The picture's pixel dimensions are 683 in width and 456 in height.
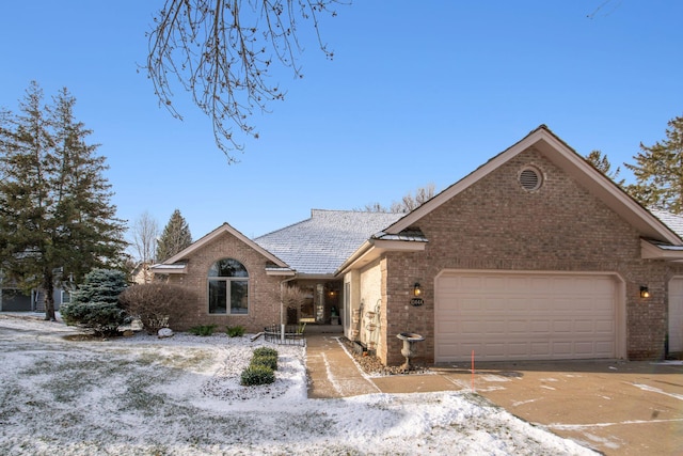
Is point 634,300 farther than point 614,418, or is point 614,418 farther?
point 634,300

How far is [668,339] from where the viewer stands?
12.2m

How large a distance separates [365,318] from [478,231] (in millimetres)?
4429

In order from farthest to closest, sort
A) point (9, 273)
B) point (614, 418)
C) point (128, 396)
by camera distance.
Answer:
point (9, 273) → point (128, 396) → point (614, 418)

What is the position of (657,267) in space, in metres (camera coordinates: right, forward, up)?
(8.40, 11.49, -1.05)

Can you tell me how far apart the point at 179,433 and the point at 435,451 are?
3.49 metres

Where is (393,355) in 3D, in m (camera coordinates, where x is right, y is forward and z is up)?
(1.20, 10.02, -2.94)

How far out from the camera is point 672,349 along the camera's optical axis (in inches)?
482

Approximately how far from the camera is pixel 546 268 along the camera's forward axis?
10.8 meters

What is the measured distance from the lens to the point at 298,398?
764cm

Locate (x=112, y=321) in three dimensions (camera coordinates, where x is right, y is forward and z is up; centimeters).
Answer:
(-803, 1518, -329)

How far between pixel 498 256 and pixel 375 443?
6.49 m

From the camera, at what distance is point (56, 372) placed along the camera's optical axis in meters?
8.77

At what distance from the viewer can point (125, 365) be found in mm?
10008

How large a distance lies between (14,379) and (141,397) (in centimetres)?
239

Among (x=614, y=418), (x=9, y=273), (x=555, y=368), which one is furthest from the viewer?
(x=9, y=273)

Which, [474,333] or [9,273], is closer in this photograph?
[474,333]

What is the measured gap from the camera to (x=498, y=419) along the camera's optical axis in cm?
636

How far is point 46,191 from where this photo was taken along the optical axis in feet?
70.0

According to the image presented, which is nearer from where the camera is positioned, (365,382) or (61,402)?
(61,402)

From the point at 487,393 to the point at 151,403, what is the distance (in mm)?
5895

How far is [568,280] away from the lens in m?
11.2

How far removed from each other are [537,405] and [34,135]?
80.6 ft
